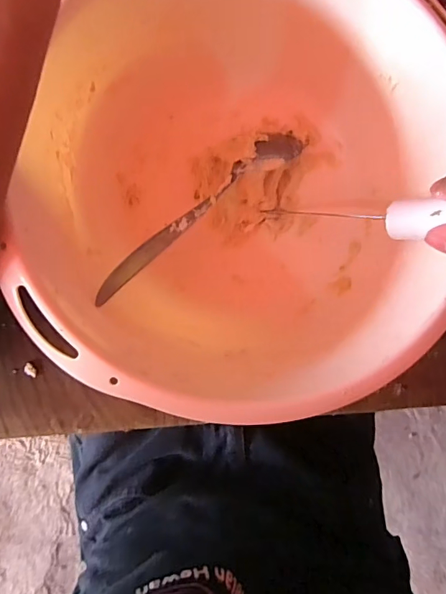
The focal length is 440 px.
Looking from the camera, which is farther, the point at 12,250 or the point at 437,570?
the point at 437,570

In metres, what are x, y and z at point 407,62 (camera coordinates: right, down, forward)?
(0.103, -0.132, 0.233)

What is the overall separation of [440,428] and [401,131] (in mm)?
1057

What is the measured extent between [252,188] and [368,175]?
8.2 centimetres

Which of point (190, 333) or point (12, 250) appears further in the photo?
point (190, 333)

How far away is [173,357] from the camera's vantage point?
0.24 metres

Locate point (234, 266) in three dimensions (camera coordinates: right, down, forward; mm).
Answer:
(8, -24, 308)

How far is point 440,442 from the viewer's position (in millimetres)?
1135

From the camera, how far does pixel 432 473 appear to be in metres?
1.14

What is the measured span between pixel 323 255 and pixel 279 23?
155mm

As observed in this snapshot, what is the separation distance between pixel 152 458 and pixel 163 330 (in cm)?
22.8

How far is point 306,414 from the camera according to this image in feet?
0.71

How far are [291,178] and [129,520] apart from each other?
12.93 inches

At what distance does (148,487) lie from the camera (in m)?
0.44

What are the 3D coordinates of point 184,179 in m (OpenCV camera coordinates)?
(-0.026, -0.083, 0.298)

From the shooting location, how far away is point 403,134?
0.26m

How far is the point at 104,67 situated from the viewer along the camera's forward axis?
0.24 meters

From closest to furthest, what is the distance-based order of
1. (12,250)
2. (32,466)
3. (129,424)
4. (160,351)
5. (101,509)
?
(12,250) < (160,351) < (129,424) < (101,509) < (32,466)

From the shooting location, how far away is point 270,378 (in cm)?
23.2

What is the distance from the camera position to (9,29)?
0.12m

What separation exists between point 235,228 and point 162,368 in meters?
0.12

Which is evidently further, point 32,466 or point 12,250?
point 32,466

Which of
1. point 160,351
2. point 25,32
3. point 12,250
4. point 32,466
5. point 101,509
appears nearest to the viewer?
point 25,32
